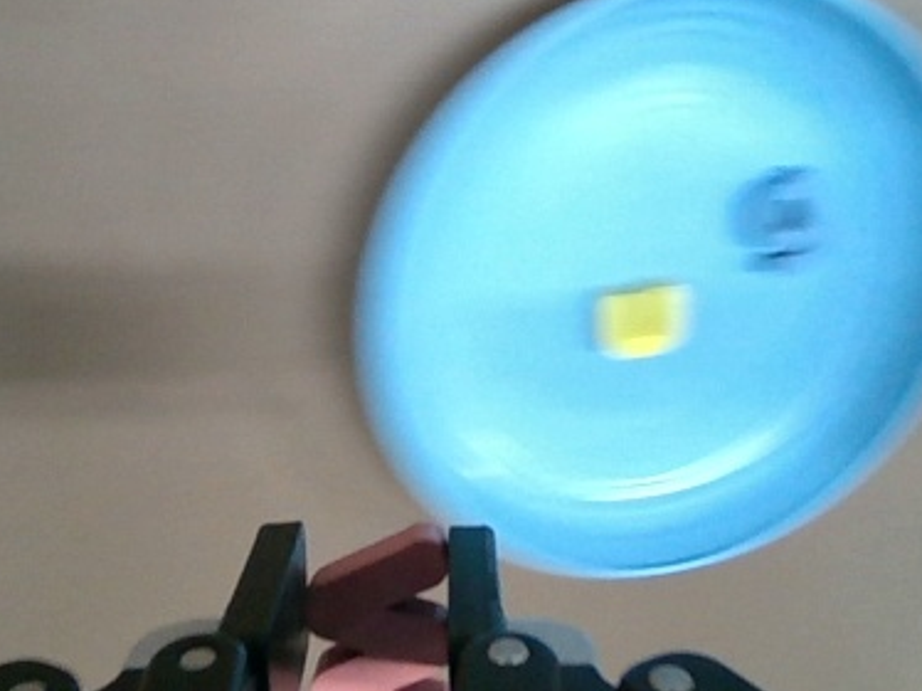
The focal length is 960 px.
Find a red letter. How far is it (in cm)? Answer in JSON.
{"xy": [398, 598], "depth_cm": 14.8}
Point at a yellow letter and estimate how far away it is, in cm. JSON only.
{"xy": [644, 322], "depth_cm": 30.1}
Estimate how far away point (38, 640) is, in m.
0.300
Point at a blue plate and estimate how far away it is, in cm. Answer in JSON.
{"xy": [509, 173], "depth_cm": 27.8}
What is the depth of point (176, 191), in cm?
26.4
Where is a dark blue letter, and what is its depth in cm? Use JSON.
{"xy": [777, 213], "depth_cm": 30.3}
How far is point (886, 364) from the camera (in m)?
0.321
